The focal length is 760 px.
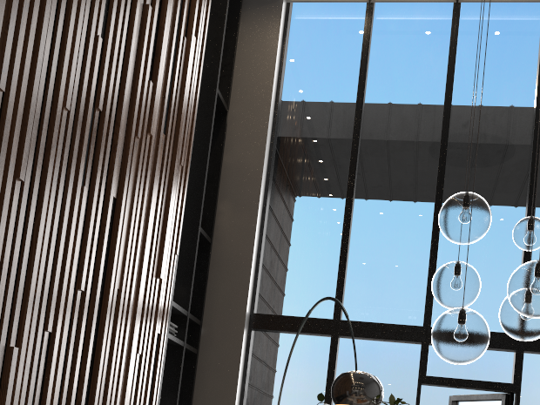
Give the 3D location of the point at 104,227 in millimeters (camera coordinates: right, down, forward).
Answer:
(-999, 153, 4681)

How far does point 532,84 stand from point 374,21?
172 cm

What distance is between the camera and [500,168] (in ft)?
24.9

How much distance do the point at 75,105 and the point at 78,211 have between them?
1.82 feet

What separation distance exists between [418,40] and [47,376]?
5.59 meters

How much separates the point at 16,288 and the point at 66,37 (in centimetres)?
135

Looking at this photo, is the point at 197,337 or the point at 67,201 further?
the point at 197,337

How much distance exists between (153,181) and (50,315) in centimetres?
168

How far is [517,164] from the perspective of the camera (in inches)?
299

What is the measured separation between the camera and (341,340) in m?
7.30

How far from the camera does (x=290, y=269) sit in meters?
7.64

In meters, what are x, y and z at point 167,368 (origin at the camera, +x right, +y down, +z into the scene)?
(-0.93, 1.47, 6.74)

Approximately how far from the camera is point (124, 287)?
16.3ft

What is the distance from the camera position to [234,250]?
752 cm

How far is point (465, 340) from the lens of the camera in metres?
3.02

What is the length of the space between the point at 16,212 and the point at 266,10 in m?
5.10

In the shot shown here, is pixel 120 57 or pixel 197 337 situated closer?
pixel 120 57

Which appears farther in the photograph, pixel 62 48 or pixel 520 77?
pixel 520 77

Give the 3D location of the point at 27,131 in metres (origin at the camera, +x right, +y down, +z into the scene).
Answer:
(-1.15, -0.32, 3.79)

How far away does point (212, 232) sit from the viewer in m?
7.59

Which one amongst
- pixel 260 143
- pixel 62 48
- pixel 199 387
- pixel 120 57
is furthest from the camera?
pixel 260 143

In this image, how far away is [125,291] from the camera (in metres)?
5.02

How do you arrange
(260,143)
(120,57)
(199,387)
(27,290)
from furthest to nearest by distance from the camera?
(260,143) > (199,387) > (120,57) > (27,290)
